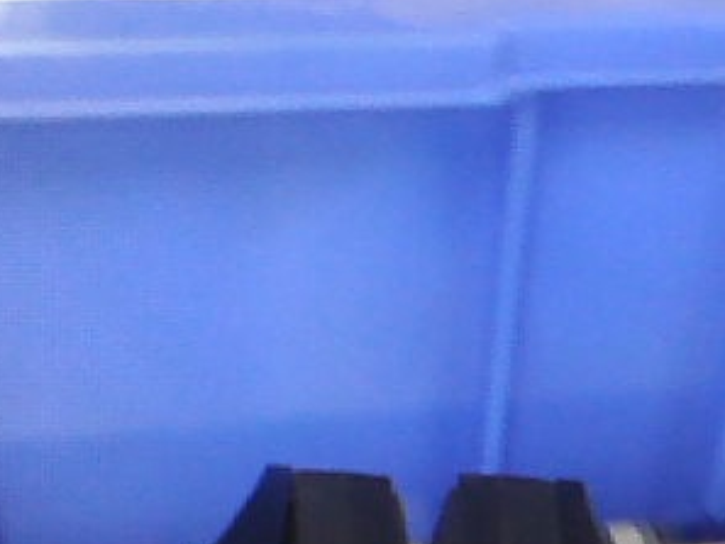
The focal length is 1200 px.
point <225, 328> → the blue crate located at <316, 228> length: 0.036 metres
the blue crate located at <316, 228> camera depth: 0.277 metres
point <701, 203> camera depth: 0.287 metres
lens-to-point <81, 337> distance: 0.290 metres
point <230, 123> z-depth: 0.256 metres
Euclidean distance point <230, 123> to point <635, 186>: 0.096 metres
